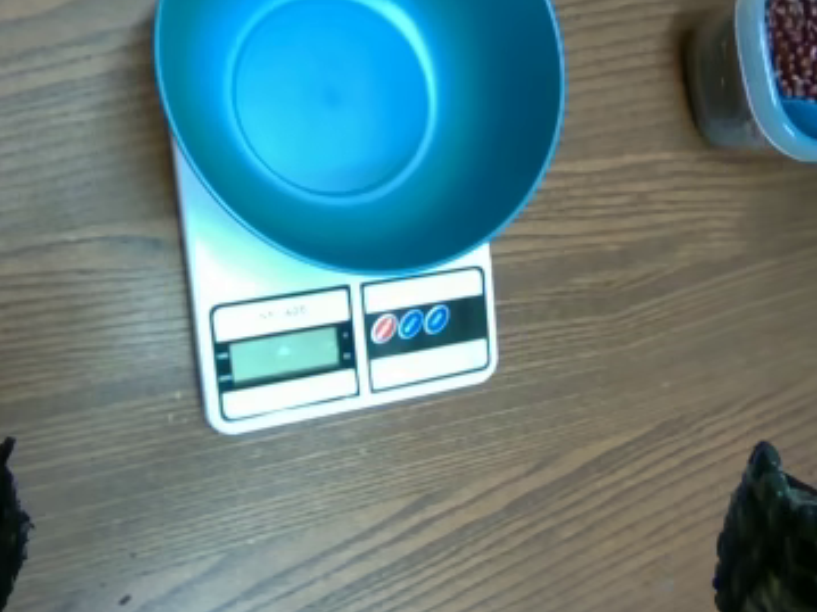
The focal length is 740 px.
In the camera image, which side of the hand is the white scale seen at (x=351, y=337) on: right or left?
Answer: Left.
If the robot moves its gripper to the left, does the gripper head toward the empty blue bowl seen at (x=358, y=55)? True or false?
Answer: True.
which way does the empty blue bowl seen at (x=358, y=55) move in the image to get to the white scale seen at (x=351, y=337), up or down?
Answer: Down.
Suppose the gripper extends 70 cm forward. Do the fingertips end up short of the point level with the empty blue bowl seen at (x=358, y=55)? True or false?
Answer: False.
